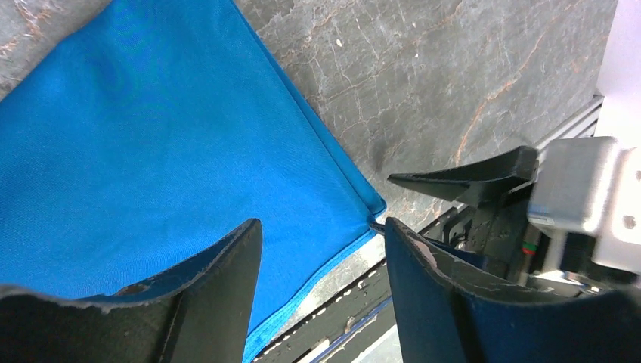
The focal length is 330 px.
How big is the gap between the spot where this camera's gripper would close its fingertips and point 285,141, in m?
0.092

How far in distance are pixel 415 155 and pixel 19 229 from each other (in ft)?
0.946

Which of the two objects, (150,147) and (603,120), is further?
(603,120)

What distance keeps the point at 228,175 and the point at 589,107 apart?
0.598 m

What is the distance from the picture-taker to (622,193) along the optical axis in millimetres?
127

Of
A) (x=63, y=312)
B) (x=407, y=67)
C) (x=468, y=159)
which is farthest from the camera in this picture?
(x=468, y=159)

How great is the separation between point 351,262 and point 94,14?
0.268 meters

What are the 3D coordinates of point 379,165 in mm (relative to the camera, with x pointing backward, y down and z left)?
(-292, -16, -48)

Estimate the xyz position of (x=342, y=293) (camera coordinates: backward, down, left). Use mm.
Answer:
(-335, 113, -18)

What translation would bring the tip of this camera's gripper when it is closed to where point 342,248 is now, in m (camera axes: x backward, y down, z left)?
(-0.144, 0.040, -0.017)

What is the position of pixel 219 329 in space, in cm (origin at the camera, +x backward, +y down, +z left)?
(-8.8, 4.0, 2.9)

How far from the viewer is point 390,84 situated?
0.263 m

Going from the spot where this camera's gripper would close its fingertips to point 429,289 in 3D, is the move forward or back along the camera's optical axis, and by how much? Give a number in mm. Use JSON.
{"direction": "back", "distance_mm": 66}

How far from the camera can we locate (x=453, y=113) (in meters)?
0.325

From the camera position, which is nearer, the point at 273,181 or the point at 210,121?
the point at 210,121

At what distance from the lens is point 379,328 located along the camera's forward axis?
395 mm

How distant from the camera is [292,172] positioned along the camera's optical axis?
0.781 feet

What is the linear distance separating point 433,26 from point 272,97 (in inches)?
6.09

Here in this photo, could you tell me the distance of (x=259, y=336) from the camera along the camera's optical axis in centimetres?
28.1

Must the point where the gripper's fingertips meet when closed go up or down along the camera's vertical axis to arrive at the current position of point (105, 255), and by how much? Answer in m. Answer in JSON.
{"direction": "down", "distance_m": 0.024}

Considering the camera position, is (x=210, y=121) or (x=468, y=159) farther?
(x=468, y=159)

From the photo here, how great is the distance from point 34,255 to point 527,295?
21.6 centimetres

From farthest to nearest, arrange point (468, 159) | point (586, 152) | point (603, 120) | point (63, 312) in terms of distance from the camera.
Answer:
1. point (603, 120)
2. point (468, 159)
3. point (586, 152)
4. point (63, 312)

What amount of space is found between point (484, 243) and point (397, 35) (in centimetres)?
16.5

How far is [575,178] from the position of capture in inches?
5.44

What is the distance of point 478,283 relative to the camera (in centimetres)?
7.4

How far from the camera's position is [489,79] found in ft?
1.109
